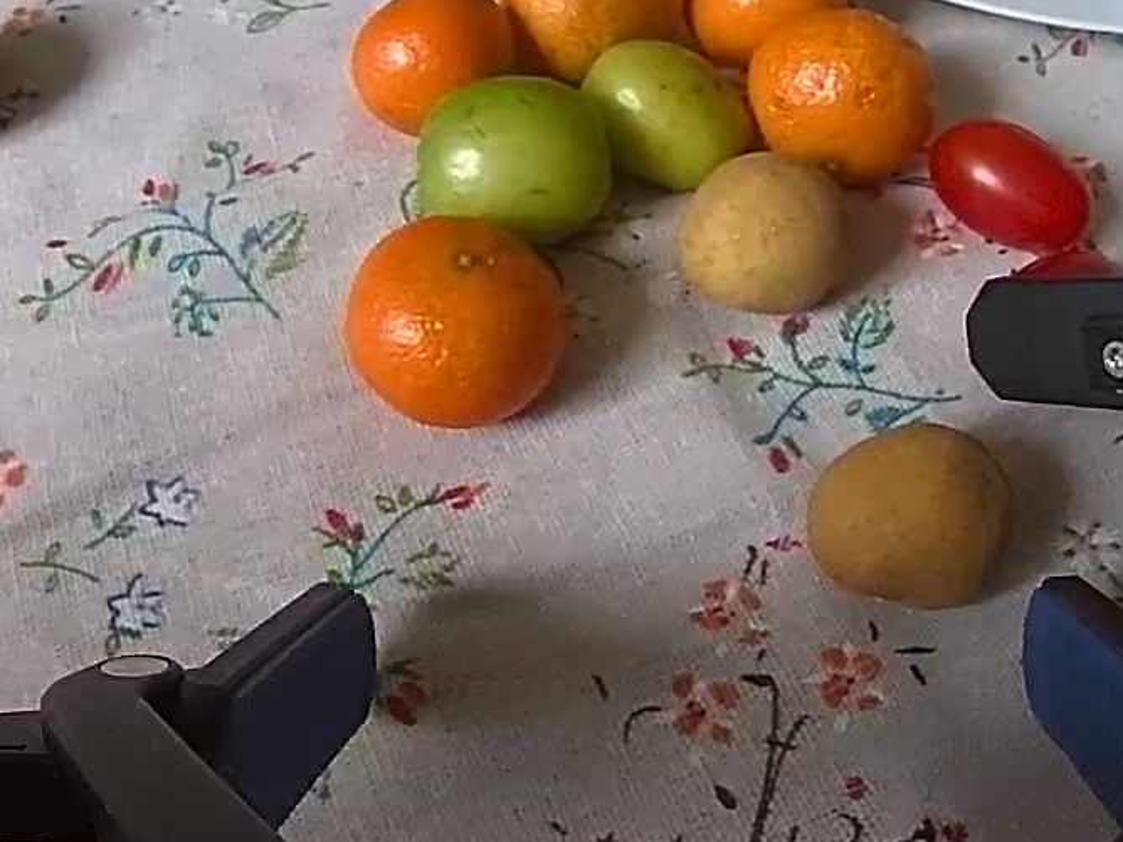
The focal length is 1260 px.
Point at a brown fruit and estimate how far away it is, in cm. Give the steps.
Location: (910, 506)
Edge pixels: (813, 490), (1006, 533)
Span in the image = √((1006 − 813)² + (533 − 490)²) = 198 px
Actual span ≈ 2.8 cm
Distance from the camera = focal length × actual span ÷ span in the image = 1260 × 2.8 ÷ 198 = 17.8 cm
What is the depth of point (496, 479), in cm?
18.6
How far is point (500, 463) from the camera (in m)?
0.189
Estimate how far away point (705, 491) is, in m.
0.188
